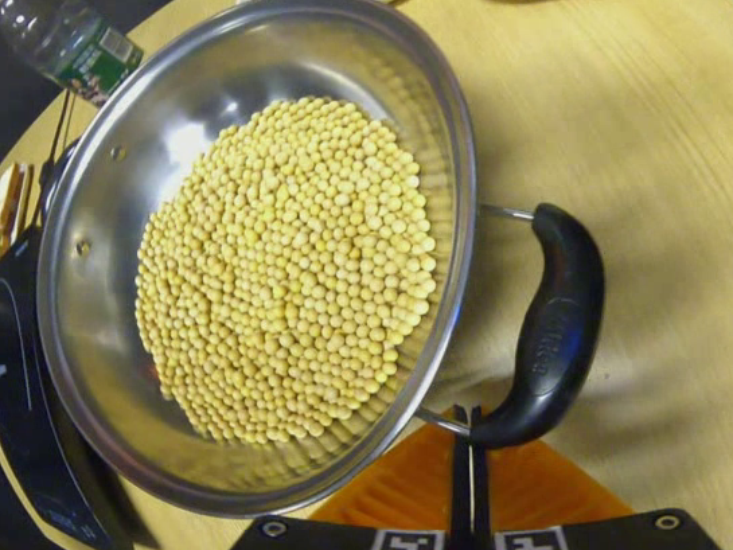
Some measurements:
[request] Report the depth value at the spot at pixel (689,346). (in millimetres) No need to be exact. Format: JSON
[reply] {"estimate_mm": 134}
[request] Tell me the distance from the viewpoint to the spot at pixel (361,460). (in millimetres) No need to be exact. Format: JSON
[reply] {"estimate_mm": 115}
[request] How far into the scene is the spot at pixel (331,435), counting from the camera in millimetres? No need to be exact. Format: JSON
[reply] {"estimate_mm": 171}
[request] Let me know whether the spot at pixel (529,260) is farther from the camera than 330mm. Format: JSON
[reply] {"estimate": false}
